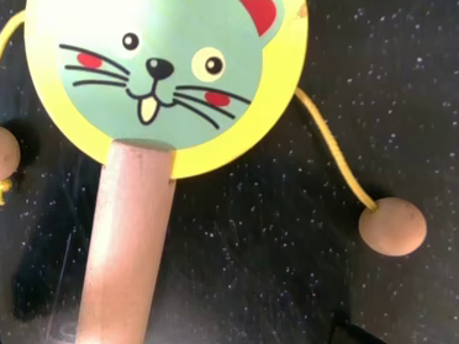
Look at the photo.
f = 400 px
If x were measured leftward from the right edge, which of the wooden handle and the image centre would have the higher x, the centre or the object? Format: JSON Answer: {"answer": "the object"}
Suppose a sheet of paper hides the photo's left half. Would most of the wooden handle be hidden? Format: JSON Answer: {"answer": "yes"}
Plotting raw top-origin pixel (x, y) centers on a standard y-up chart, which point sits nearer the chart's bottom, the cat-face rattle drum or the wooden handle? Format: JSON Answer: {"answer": "the cat-face rattle drum"}
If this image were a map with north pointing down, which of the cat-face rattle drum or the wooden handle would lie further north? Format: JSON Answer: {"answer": "the wooden handle"}
